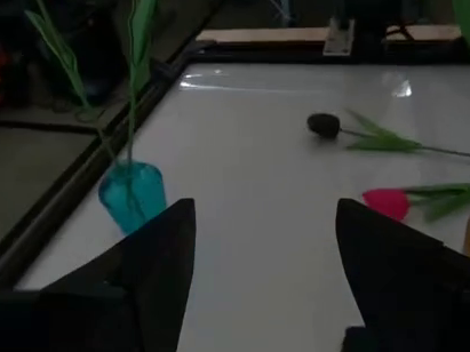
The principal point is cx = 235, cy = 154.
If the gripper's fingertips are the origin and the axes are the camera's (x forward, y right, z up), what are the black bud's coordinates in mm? (412, 117, 59)
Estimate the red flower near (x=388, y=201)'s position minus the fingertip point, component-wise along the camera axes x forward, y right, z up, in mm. (293, 157, -32)
